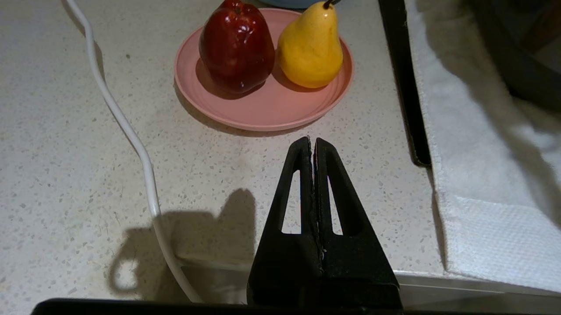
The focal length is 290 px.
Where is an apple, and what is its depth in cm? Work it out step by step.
Position in the image: (236, 48)
Edges: (203, 63), (268, 28)
Span in the image = √((268 - 203)² + (63 - 28)²) = 74 px
Actual span ≈ 7.1 cm
Distance from the camera = focal length × actual span / span in the image = 290 × 7.1 / 74 = 27.8 cm
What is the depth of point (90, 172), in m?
0.279
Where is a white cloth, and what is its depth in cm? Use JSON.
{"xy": [493, 136], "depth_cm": 28.5}
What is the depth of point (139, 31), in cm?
37.4
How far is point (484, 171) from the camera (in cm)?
27.0
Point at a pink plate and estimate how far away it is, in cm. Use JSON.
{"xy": [283, 105], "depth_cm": 32.4}
